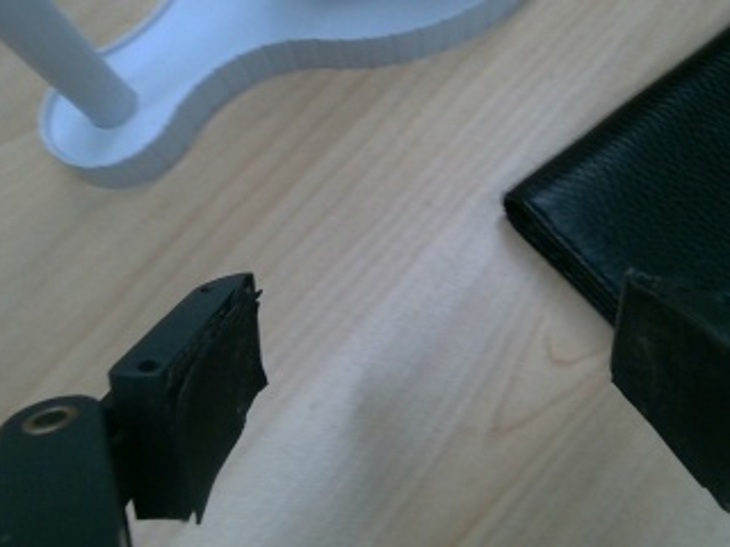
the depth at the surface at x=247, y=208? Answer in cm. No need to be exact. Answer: 19cm from the camera.
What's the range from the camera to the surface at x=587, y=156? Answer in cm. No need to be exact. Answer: 16cm, roughly.
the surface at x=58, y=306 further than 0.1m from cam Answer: Yes.
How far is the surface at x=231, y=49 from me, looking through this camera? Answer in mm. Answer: Estimated at 196mm.
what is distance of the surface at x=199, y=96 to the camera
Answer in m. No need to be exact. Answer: Around 0.19m.
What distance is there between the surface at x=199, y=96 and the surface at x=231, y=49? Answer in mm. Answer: The distance is about 23mm.
